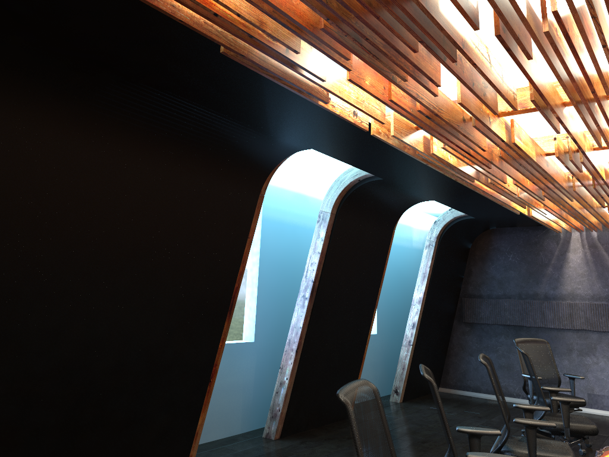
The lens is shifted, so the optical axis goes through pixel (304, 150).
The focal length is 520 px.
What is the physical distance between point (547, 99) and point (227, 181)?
2.89 m

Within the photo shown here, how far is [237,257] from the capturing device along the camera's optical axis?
17.2 feet

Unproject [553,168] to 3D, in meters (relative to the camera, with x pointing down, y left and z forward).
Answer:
(0.18, -2.57, 5.38)

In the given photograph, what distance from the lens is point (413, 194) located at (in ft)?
23.1

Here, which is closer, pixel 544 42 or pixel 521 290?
pixel 544 42

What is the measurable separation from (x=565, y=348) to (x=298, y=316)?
538 centimetres

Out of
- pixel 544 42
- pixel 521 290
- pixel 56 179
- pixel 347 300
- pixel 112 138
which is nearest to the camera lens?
pixel 544 42

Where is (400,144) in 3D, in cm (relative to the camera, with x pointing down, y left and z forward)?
(-5, -84, 457)

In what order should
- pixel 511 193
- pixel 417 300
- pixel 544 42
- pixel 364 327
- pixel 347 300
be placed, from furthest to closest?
pixel 417 300 > pixel 364 327 > pixel 347 300 > pixel 511 193 > pixel 544 42

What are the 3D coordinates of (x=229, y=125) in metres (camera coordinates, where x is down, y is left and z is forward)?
(-0.21, 0.64, 4.47)

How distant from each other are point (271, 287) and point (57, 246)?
151 inches

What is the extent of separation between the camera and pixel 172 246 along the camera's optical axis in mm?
4590

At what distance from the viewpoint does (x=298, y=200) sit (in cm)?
793

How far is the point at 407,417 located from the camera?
760cm

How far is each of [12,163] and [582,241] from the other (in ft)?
29.5

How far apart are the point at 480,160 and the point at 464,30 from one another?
7.50 ft

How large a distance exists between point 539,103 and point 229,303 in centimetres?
345

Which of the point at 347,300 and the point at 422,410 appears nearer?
the point at 347,300

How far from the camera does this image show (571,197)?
6.40 metres

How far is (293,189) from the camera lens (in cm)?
786

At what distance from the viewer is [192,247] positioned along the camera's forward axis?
4769 millimetres

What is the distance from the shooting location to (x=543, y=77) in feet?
10.9

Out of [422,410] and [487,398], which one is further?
[487,398]
